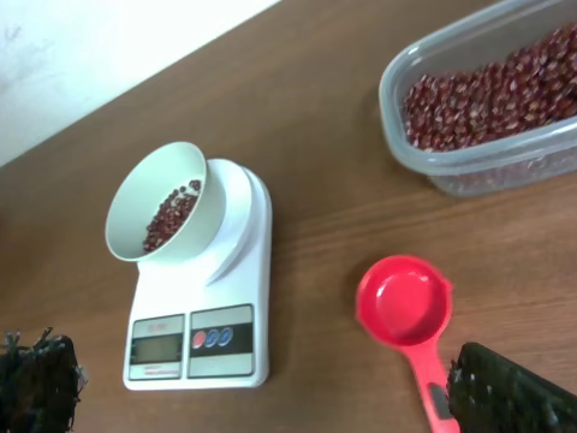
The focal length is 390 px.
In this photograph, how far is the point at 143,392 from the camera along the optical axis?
0.36m

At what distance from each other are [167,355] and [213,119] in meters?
0.31

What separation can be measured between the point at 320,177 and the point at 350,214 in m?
0.06

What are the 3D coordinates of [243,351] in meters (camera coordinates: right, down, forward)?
(-0.036, 0.107, 0.308)

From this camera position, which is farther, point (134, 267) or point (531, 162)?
point (134, 267)

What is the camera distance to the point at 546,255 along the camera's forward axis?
10.02 inches

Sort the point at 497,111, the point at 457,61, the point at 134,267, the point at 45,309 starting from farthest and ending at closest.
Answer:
the point at 45,309 > the point at 134,267 > the point at 457,61 > the point at 497,111

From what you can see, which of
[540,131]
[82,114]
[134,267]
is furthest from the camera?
[82,114]

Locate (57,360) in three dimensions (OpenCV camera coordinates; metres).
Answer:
(-0.051, 0.031, 0.083)

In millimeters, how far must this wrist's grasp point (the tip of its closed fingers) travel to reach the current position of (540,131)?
205

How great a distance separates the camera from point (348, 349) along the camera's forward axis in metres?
0.29

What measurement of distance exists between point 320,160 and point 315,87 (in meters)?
0.11

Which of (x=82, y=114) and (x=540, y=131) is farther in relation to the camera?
(x=82, y=114)

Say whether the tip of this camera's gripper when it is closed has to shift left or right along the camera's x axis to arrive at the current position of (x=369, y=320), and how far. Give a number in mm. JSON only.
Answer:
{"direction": "right", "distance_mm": 59}

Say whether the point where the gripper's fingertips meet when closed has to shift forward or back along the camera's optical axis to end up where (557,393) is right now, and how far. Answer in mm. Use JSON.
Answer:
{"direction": "back", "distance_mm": 26}

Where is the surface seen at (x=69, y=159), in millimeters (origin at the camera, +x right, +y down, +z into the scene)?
(-401, -104, 691)

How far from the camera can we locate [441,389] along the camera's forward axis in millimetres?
232

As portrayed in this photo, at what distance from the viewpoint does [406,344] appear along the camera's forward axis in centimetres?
24.9

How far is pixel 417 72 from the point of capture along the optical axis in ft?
0.97

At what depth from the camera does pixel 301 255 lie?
0.35 meters

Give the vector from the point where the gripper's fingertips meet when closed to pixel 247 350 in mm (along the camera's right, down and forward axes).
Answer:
(-28, 71, 212)

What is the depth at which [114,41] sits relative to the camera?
0.62 m

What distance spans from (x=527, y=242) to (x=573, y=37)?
139 mm

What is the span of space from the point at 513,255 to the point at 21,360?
0.28 m

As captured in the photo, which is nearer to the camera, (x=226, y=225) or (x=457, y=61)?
(x=457, y=61)

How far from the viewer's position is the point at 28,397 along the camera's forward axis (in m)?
0.07

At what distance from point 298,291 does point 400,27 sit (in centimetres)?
30.3
